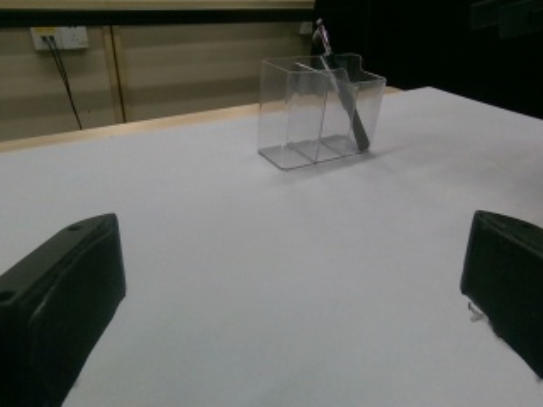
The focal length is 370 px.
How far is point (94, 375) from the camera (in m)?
0.183
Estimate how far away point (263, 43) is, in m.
1.665
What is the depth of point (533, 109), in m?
0.936
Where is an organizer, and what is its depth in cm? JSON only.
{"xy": [323, 95], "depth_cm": 35.6}
